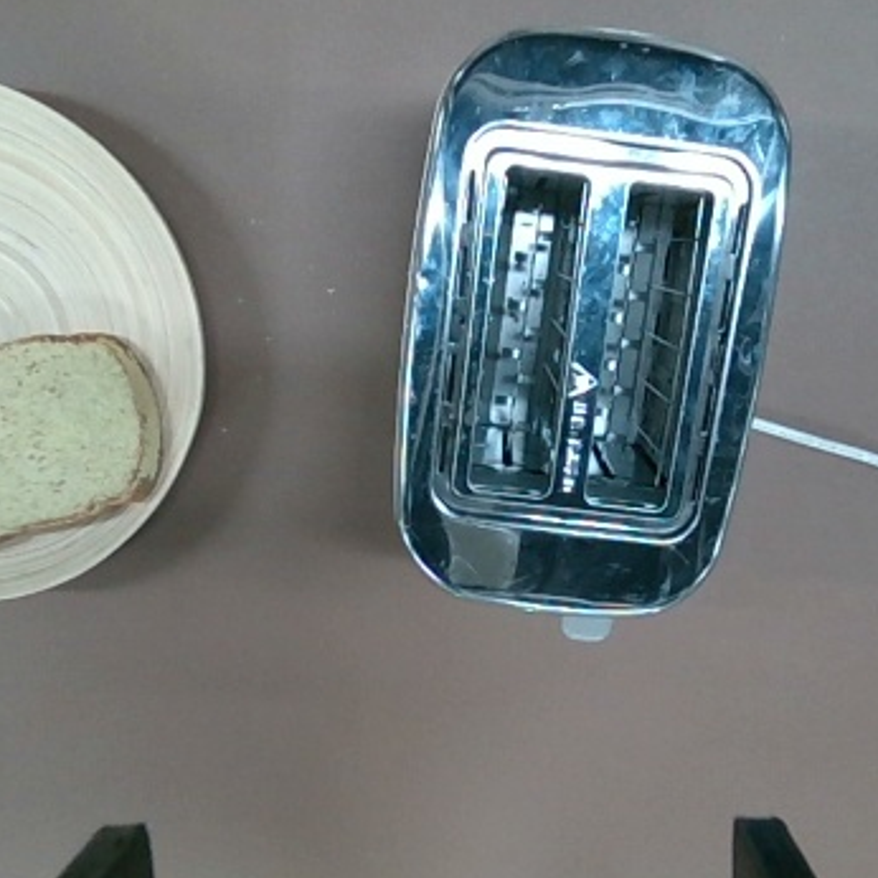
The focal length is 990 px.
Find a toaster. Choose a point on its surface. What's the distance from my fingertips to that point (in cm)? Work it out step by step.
Where the fingertips would meet: pixel (443, 838), depth ≈ 16.4 cm
Toaster: pixel (595, 326), depth ≈ 42.1 cm
Ahead = object depth - fingertip depth = 42.1 - 16.4 = 25.7 cm
Right of the fingertips ≈ 4.8 cm
Down from the fingertips ≈ -12.6 cm
Total distance = √(ahead² + right² + down²) = √(25.7² + 4.8² + (-12.6)²) = 29.0 cm
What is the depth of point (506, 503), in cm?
44.2
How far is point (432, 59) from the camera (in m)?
0.560
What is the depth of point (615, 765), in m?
0.662
